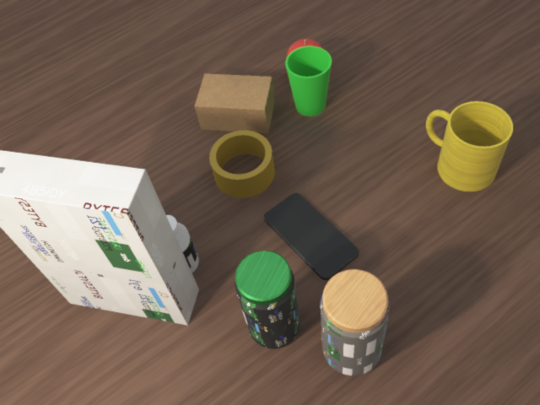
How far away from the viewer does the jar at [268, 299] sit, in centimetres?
Roughly 62.6 centimeters
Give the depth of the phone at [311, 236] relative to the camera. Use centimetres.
Roughly 82.8 centimeters
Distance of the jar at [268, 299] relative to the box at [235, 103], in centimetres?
Roughly 39.9 centimeters
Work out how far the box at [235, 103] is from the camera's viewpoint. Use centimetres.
Roughly 92.1 centimeters
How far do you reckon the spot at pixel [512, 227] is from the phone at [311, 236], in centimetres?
Roughly 28.4 centimeters
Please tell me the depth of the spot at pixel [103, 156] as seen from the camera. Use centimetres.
Roughly 96.1 centimeters
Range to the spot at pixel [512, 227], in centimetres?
Roughly 81.5 centimeters
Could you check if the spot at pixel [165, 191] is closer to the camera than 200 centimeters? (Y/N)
Y
